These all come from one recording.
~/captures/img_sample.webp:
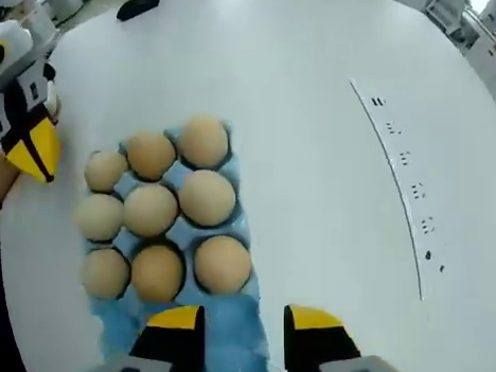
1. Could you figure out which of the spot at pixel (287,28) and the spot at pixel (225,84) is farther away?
the spot at pixel (287,28)
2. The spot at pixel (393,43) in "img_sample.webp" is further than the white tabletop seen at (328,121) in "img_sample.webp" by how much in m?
0.08 metres
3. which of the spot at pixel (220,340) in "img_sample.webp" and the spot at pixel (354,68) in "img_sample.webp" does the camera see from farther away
the spot at pixel (354,68) in "img_sample.webp"
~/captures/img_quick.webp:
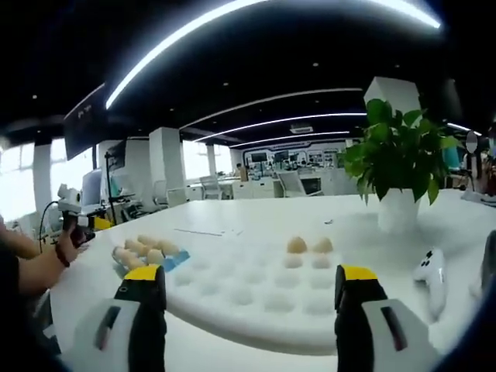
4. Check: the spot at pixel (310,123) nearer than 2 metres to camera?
no
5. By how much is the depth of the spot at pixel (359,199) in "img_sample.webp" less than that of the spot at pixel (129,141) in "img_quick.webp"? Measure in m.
3.44 metres
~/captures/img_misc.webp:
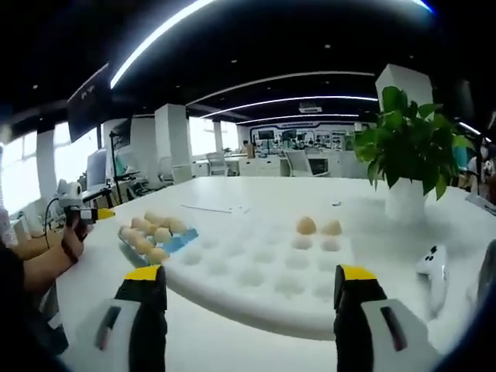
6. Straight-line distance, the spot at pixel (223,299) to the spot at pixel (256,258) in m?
0.09 metres
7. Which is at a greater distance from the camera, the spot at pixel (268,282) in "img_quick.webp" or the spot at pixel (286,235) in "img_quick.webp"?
the spot at pixel (286,235) in "img_quick.webp"
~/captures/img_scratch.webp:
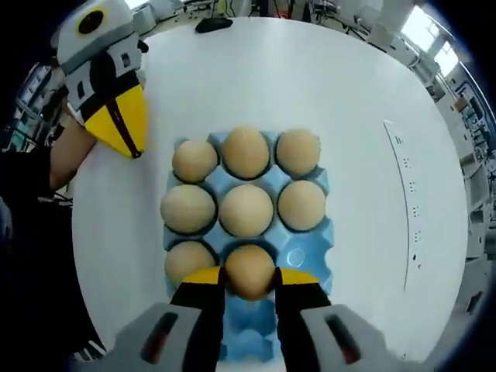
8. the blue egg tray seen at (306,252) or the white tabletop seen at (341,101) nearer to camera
the blue egg tray
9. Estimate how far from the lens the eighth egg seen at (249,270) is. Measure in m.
0.10 metres
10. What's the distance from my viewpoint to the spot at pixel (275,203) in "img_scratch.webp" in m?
0.13 metres
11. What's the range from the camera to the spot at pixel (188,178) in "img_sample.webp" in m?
0.16 metres
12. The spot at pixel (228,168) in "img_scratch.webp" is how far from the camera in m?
0.14 metres
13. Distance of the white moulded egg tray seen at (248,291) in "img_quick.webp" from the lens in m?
0.21 metres
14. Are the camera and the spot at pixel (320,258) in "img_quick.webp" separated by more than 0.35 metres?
no
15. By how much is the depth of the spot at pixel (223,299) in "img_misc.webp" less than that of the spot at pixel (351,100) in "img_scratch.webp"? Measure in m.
0.03 metres
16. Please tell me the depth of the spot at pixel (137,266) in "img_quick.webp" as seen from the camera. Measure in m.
0.24 metres
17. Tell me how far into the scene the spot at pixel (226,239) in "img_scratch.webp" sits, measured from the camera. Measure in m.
0.12 metres
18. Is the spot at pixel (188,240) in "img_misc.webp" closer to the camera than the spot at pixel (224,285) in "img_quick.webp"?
no
